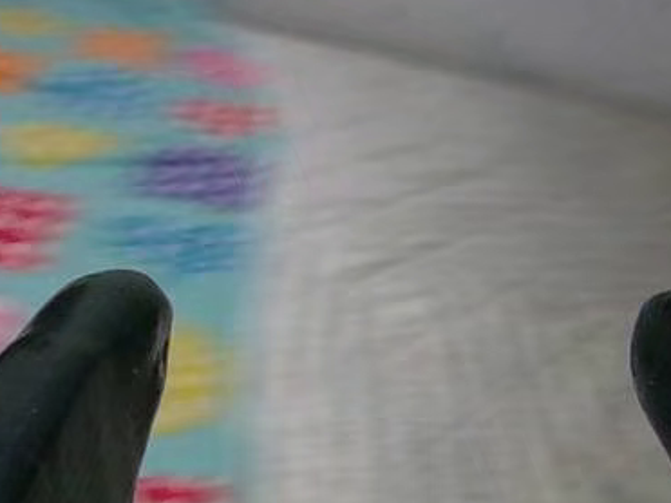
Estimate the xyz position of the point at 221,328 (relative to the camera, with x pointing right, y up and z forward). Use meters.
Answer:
(-0.100, -0.069, 0.653)

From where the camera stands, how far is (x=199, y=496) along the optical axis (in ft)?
1.65

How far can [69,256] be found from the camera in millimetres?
689

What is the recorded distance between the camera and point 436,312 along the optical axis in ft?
2.46

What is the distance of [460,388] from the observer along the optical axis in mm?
660

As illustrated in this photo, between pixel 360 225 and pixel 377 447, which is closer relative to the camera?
pixel 377 447

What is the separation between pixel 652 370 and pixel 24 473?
77mm

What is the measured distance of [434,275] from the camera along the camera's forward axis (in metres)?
0.81

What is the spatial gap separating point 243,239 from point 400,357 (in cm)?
21.7

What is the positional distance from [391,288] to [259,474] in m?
0.29

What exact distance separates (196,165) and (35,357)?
2.698ft

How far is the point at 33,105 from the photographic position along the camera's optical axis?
0.90 meters

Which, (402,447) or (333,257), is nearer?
(402,447)

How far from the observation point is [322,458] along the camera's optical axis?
55.7 cm

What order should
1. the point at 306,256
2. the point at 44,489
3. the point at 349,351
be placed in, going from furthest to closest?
the point at 306,256, the point at 349,351, the point at 44,489

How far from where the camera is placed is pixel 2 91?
0.91 m

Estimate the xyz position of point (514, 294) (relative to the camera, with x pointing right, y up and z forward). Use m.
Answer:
(0.198, -0.048, 0.810)

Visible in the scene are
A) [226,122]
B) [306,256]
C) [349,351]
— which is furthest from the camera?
[226,122]

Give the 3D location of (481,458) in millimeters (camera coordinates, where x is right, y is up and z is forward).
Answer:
(119, -169, 592)

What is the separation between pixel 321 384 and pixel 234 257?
18.7cm

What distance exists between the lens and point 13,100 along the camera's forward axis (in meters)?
0.90

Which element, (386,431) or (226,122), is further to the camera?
(226,122)

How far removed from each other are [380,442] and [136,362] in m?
0.52
